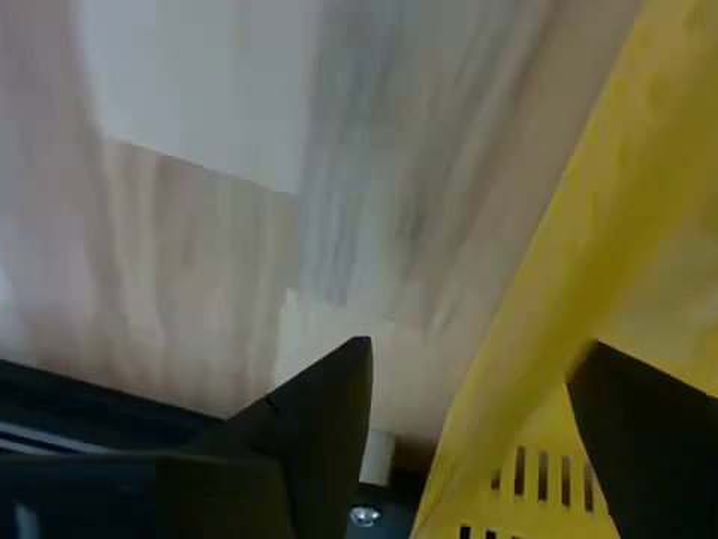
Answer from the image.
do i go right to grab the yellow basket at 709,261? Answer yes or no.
yes
